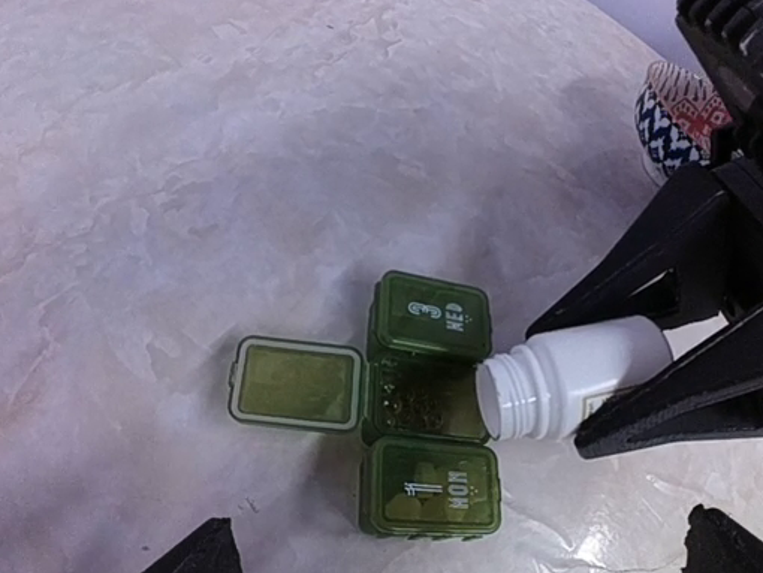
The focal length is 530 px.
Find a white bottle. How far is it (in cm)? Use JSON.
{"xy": [537, 395], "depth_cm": 14.4}
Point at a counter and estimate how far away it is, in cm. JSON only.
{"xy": [201, 153], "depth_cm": 20.8}
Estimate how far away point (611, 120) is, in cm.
36.1
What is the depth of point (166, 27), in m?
0.24
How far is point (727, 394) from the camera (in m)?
0.13
